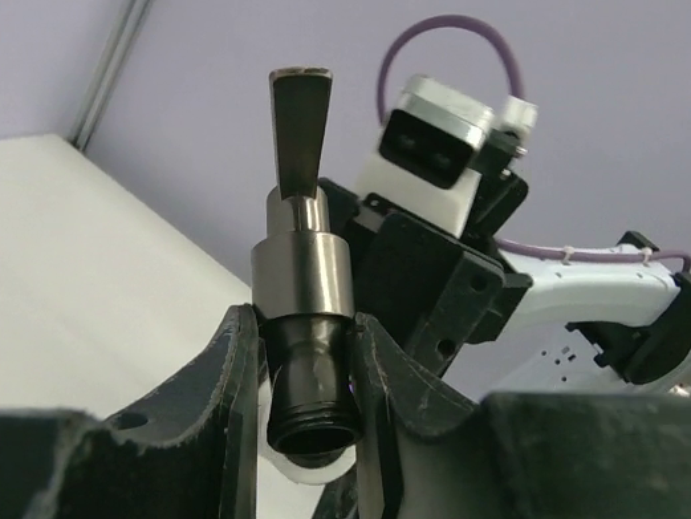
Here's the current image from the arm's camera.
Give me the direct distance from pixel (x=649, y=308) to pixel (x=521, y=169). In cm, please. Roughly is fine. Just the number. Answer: 36
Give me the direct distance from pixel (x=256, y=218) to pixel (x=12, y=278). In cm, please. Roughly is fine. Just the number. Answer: 40
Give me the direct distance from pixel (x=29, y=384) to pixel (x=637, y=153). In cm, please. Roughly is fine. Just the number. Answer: 81
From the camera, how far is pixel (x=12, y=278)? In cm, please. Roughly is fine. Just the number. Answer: 60
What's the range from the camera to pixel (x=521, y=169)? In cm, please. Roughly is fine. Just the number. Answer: 78
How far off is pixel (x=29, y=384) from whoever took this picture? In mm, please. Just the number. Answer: 509
